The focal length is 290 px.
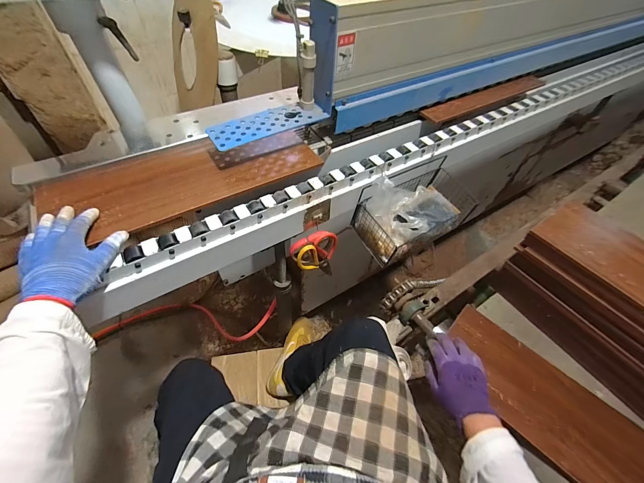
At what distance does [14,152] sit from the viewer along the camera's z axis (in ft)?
4.934

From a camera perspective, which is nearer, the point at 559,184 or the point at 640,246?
the point at 640,246

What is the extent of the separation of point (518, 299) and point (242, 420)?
644 millimetres

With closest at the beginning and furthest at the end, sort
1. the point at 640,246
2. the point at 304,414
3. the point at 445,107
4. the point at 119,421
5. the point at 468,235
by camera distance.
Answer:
the point at 304,414, the point at 640,246, the point at 445,107, the point at 119,421, the point at 468,235

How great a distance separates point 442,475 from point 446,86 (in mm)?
808

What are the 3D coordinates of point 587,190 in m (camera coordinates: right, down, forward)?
(1.037, -0.200, 1.152)

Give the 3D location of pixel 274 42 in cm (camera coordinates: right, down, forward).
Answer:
(-16.3, -68.8, 102.0)

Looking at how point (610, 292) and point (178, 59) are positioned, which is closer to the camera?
point (610, 292)

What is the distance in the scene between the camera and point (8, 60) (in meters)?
1.327

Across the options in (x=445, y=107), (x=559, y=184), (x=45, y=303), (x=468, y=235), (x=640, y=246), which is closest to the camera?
(x=45, y=303)

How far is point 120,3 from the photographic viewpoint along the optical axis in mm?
1585

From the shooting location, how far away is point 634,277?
513 mm

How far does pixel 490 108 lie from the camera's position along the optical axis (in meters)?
0.792

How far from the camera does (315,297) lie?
4.083 feet

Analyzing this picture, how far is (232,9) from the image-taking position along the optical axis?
1.158 m

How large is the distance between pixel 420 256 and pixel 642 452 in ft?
3.585

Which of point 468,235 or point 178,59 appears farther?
point 468,235

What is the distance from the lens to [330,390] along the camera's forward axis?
52.1 centimetres

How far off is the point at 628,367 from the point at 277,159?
2.534ft

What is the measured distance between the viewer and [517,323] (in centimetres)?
68.5

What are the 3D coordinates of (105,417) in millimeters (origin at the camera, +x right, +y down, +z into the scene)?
(-828, 670, 1124)

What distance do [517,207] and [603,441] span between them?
1.911 metres

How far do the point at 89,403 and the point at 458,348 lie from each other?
4.482 feet
